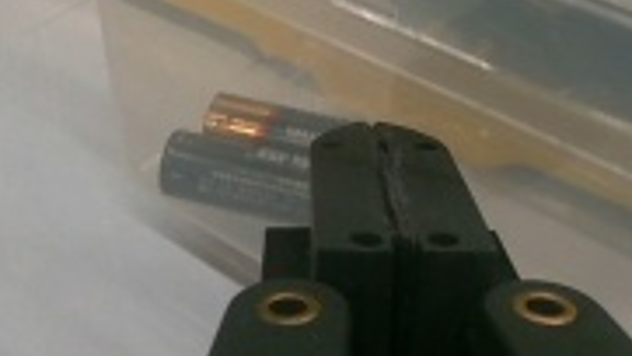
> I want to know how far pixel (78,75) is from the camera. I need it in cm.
22.7 cm
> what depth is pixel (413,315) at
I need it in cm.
7.9 cm
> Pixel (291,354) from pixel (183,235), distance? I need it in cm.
12.2 cm
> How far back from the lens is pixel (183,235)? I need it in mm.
185 mm
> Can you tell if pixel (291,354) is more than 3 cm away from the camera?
yes
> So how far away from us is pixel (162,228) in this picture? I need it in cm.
18.6 cm
